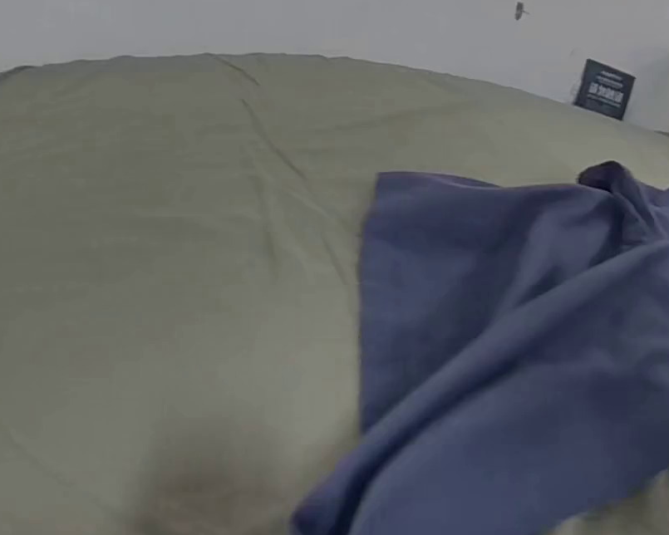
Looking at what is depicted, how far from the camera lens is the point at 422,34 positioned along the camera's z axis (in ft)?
3.229

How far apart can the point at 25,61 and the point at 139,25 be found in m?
0.267

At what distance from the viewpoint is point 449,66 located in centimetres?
103.4

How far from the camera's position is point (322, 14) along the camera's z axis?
933 millimetres

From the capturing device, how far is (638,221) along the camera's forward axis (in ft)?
1.096

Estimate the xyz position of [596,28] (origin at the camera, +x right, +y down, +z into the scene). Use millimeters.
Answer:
(628, -637, 997)

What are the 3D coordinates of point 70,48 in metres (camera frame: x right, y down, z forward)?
(-0.547, -0.504, 0.869)

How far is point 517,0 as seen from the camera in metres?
0.953

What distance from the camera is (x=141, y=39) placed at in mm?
893

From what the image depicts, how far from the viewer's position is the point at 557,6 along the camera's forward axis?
3.159 feet

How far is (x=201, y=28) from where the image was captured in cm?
90.8

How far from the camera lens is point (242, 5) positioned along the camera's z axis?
2.941 feet

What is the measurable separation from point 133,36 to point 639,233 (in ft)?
3.191

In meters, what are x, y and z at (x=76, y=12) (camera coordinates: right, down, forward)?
(-0.517, -0.569, 0.827)
